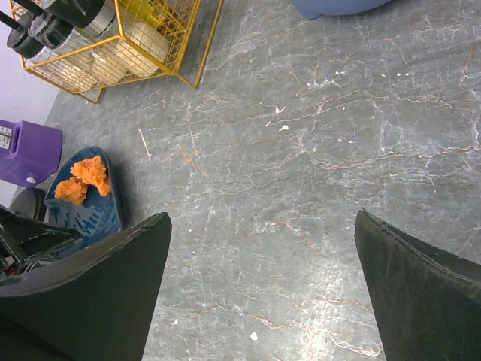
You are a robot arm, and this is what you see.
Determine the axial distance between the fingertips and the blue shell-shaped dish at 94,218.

Approx. 0.164 meters.

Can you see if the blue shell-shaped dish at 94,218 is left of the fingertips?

Yes.

